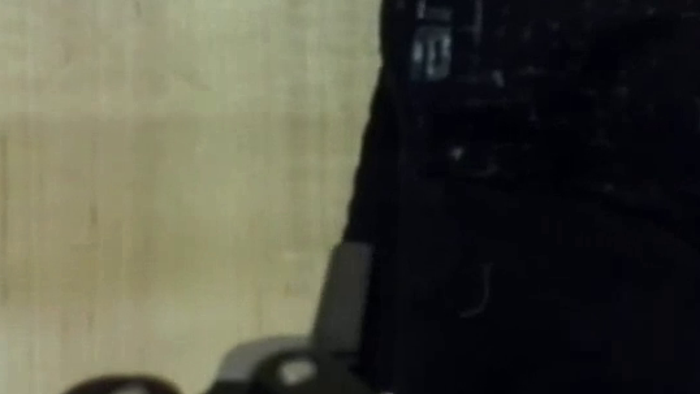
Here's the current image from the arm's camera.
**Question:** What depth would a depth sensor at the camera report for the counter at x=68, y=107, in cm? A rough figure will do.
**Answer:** roughly 21cm

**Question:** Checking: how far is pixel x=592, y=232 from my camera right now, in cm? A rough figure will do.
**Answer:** roughly 15cm

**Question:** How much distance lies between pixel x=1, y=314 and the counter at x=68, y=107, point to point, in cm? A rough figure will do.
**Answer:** roughly 5cm

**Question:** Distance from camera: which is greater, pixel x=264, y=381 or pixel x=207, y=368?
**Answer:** pixel x=207, y=368

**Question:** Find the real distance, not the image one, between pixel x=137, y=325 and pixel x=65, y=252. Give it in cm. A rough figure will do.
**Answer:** roughly 2cm

